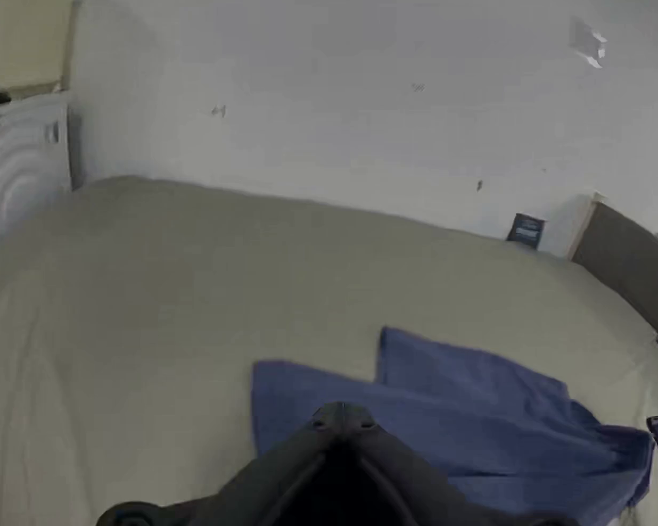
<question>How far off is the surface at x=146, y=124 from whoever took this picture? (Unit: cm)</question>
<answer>about 91.6 cm</answer>
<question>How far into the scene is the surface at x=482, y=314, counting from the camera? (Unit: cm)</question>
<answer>about 57.2 cm</answer>
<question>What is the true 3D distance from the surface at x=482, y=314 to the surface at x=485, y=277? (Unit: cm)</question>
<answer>about 20.3 cm</answer>
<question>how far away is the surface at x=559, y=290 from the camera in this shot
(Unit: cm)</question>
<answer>about 75.8 cm</answer>
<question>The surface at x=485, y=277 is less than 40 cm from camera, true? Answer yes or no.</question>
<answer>no</answer>
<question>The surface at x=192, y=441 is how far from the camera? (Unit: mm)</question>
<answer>about 258 mm</answer>
